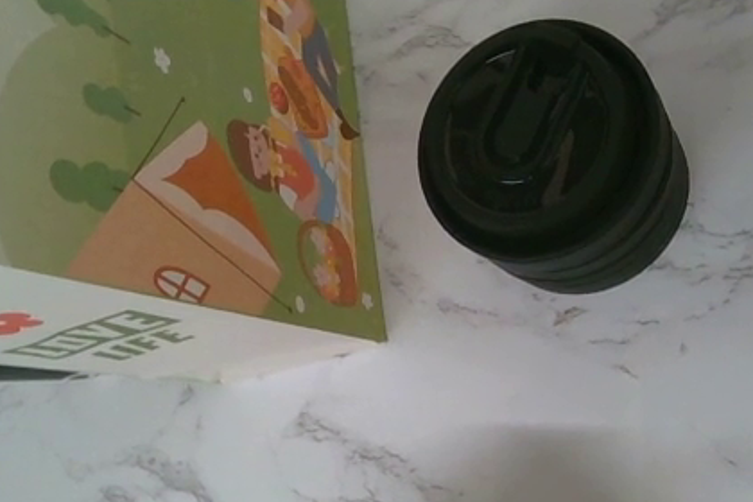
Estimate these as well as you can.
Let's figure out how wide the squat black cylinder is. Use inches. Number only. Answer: 3.4
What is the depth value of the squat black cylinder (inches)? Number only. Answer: 9.5
